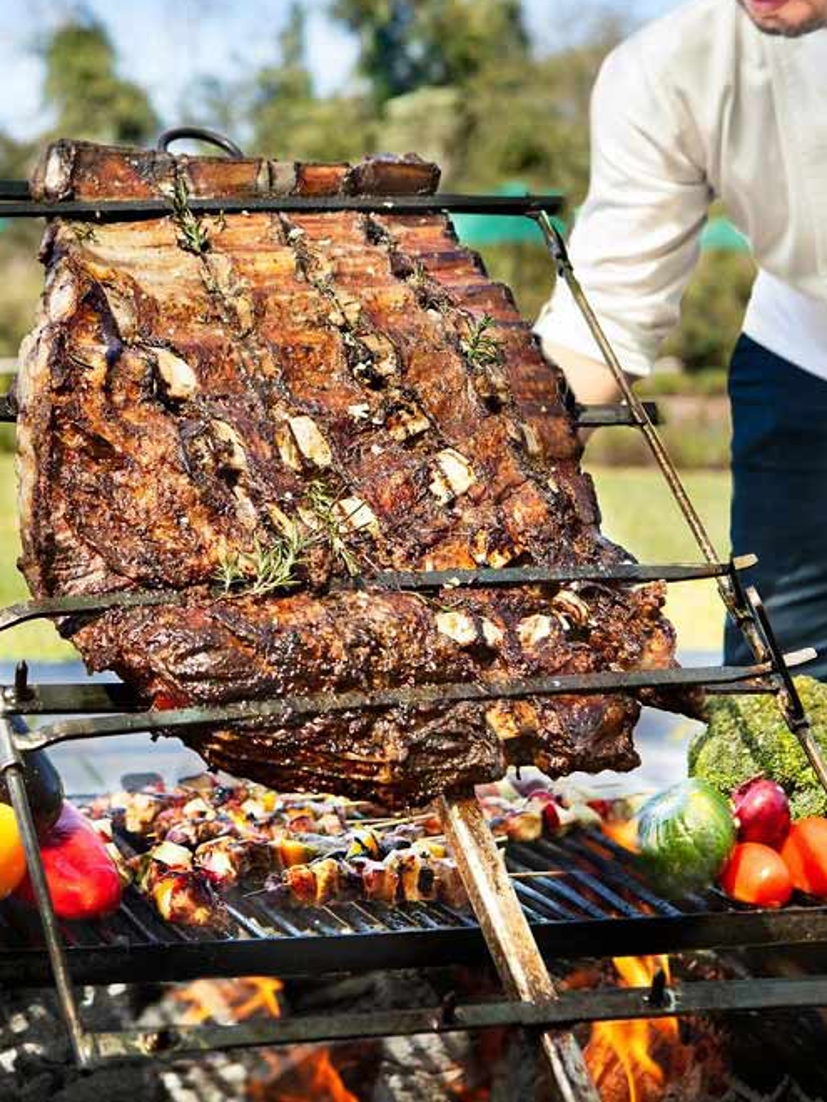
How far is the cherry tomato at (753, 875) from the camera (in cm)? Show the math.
Opposite edges: (720, 882), (793, 882)
True size ≈ 13.0 cm
Size in the image = 793 - 720 = 73 px
Focal length ≈ 1680 px
Distance = focal length × true size / size in the image = 1680 × 13.0 / 73 = 299.2 cm
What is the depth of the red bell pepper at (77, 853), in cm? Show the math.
Opposite edges: (64, 802), (93, 917)
True size ≈ 20.0 cm
Size in the image = √((93 - 64)² + (917 - 802)²) = 119 px
Distance = focal length × true size / size in the image = 1680 × 20.0 / 119 = 282.4 cm
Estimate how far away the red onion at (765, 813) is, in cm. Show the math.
Opposite edges: (762, 776), (762, 844)
True size ≈ 12.7 cm
Size in the image = 844 - 776 = 68 px
Distance = focal length × true size / size in the image = 1680 × 12.7 / 68 = 313.8 cm
